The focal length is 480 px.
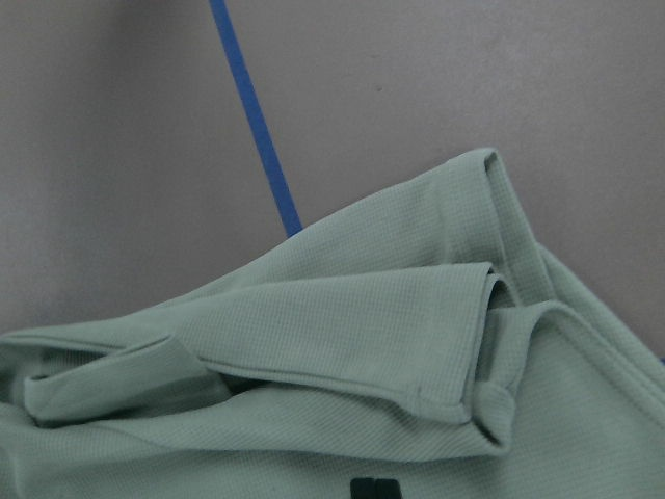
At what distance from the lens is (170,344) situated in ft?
0.715

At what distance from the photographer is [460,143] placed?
0.835 feet

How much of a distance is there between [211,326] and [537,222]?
166 millimetres

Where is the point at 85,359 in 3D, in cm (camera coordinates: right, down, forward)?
(-13.2, 5.9, 25.5)

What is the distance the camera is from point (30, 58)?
349mm

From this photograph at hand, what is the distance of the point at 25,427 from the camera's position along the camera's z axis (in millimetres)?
228

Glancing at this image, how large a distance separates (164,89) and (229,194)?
9.0 centimetres

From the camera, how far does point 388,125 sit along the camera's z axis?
267 millimetres

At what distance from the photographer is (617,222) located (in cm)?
22.6

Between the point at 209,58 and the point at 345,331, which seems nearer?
the point at 345,331

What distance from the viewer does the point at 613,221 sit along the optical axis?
8.93 inches

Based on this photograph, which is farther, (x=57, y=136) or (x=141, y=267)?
(x=57, y=136)

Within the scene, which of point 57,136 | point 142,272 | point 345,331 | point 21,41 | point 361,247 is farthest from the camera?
point 21,41

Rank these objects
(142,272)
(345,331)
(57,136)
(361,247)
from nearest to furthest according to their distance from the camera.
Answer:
(345,331) → (361,247) → (142,272) → (57,136)

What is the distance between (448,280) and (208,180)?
0.520ft

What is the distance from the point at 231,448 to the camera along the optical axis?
218 millimetres

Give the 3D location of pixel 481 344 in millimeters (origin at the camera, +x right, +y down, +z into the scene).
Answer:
(64, 42, 209)

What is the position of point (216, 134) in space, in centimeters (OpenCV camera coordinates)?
(-7.2, -7.0, 29.5)

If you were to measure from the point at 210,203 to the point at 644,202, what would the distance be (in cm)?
22.8

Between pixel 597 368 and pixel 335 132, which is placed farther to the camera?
pixel 335 132

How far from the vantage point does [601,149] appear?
0.233 metres

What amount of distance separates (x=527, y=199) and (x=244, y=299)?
5.83 inches

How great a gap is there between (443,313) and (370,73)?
0.484 feet
